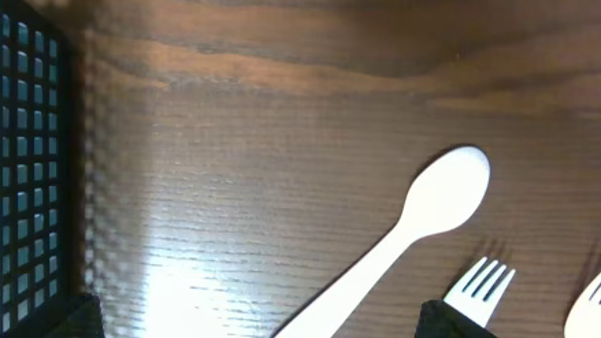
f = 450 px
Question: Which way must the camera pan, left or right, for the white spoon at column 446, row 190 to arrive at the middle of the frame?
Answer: right

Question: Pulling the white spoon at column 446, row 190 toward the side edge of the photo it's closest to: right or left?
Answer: right

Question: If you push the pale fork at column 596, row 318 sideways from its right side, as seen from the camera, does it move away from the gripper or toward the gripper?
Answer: toward the gripper

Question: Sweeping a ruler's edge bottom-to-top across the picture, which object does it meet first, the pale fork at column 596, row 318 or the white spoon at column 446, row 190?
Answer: the pale fork

